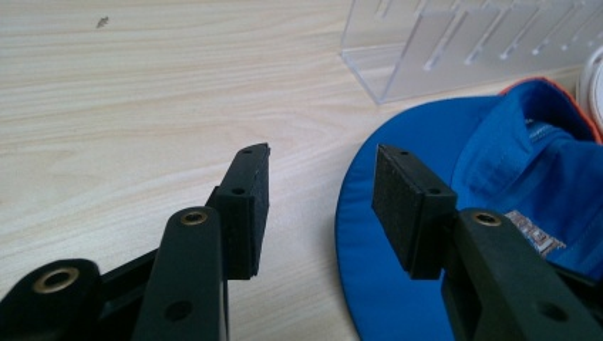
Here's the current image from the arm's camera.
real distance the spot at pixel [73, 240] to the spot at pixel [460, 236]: 15.6 cm
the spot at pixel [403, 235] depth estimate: 8.7 cm
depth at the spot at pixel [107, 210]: 14.9 cm
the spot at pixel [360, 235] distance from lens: 15.0 cm
